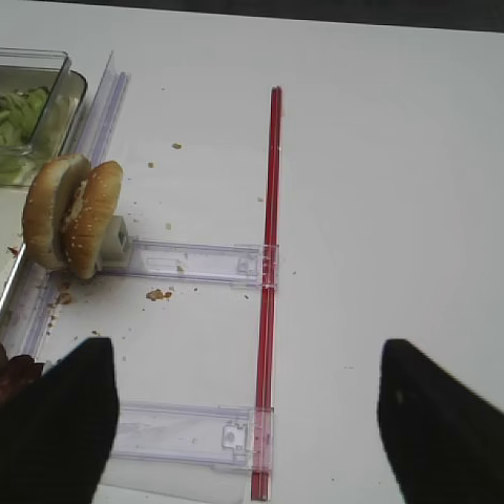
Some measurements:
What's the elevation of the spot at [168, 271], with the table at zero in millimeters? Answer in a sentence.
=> Measured up from the table, the spot at [168, 271] is at 0 mm.
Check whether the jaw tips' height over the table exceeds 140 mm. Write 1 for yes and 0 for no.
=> 1
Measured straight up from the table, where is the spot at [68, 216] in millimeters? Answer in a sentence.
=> Measured up from the table, the spot at [68, 216] is at 71 mm.
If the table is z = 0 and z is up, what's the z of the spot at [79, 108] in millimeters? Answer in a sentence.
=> The spot at [79, 108] is 17 mm above the table.
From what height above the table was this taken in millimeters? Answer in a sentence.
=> The camera is 341 mm above the table.
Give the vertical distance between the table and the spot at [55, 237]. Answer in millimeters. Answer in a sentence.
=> The spot at [55, 237] is 65 mm above the table.
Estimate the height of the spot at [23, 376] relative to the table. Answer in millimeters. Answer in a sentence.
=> Measured up from the table, the spot at [23, 376] is at 52 mm.
